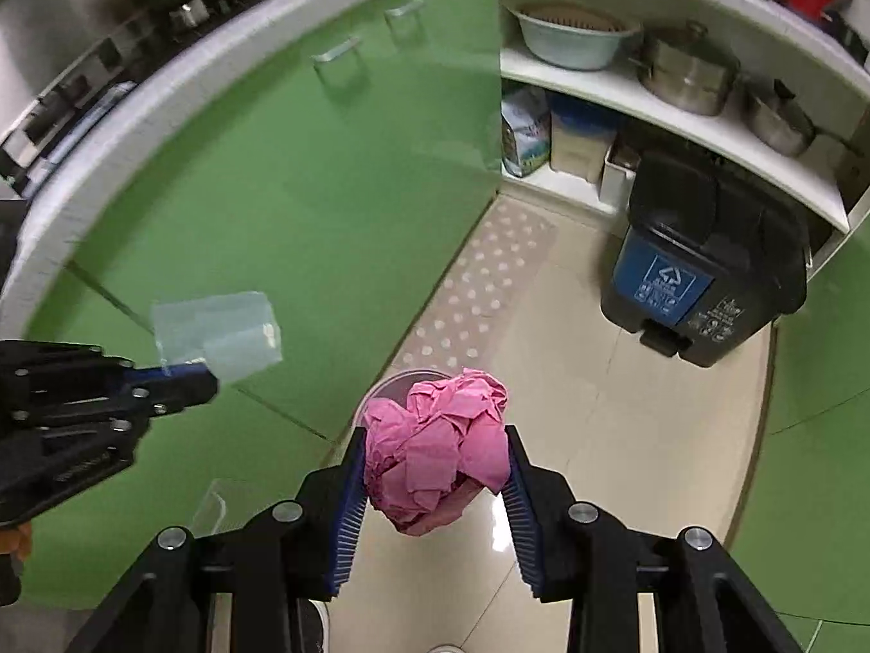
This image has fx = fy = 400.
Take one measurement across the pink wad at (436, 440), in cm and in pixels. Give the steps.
True span: about 4.5 cm
Edges: (419, 382), (459, 516)
Span in the image = sqrt((459 - 419)^2 + (516 - 382)^2) = 140 px
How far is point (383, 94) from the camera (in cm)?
45.8
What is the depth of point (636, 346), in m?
0.884
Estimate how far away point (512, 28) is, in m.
0.755
